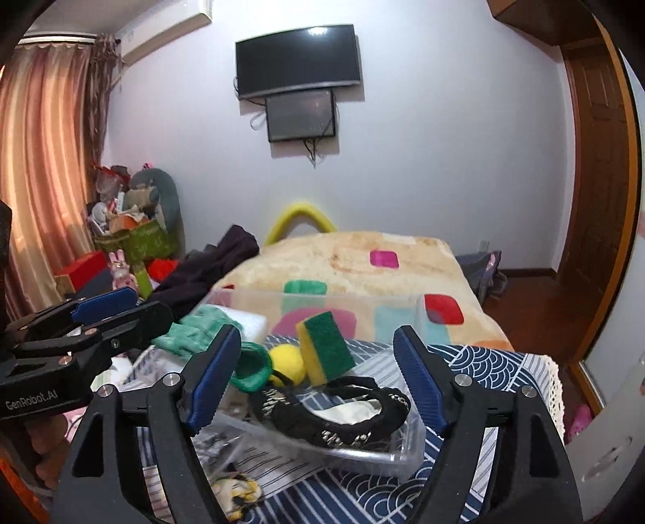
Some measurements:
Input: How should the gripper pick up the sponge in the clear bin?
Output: Squeeze it gently by its sides and lift it straight up, since a sponge is soft and compresses easily.
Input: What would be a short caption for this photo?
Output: Robot gripper over a bin in a bedroom
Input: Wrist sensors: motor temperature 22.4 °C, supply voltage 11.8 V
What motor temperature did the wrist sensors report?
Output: The motor temperature was reported as 22.4 °C.
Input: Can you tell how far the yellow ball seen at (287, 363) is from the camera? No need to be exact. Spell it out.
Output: two hundred twenty-seven millimetres
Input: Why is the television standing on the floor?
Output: The television isn't on the floor; it is mounted on the wall.
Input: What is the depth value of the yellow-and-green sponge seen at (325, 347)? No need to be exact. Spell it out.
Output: two hundred twenty-nine millimetres
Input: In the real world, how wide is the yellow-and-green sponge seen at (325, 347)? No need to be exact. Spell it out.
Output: forty-five millimetres
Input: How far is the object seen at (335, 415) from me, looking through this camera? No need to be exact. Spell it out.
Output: one hundred thirty-two millimetres
